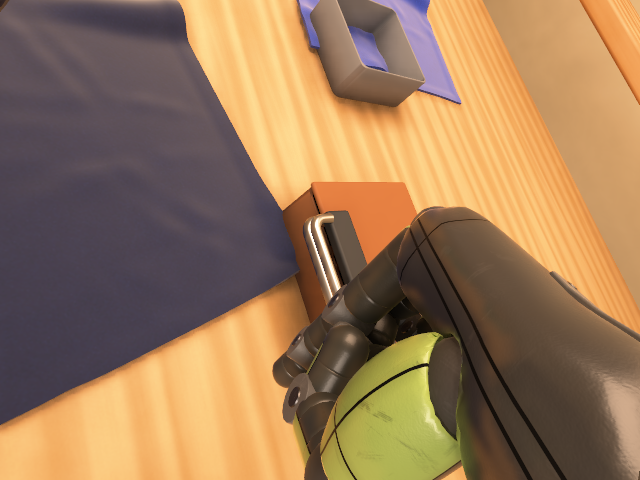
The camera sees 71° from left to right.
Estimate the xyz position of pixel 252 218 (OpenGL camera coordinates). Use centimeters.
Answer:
(-6.3, 2.0, -42.1)

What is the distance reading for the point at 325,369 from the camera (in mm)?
147

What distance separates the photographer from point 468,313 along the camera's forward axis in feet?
0.32

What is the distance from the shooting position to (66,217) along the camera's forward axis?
323mm

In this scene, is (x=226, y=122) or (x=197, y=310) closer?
(x=197, y=310)

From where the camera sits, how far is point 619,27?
32.75 inches

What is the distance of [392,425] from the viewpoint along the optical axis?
9.5 cm

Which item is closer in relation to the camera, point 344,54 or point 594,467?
point 594,467

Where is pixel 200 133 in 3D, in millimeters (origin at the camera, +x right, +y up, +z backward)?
(-113, 101, -425)

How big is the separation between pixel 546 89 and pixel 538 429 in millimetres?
1911

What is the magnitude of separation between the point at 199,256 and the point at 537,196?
0.70m

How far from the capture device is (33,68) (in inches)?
13.87

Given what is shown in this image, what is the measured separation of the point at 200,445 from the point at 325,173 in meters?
0.31

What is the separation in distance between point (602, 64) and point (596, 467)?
1.87 meters

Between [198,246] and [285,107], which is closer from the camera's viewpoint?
[198,246]

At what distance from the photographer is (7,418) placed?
0.849 feet

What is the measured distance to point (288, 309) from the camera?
1.344 ft

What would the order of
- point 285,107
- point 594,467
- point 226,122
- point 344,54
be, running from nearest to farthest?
point 594,467 < point 226,122 < point 285,107 < point 344,54

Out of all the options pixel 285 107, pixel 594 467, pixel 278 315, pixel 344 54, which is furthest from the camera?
pixel 344 54

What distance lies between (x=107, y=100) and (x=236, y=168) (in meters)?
0.12

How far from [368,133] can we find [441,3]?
0.53m

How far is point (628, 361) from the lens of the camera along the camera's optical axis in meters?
0.07

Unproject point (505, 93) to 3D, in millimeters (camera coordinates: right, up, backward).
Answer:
(394, 311, -955)
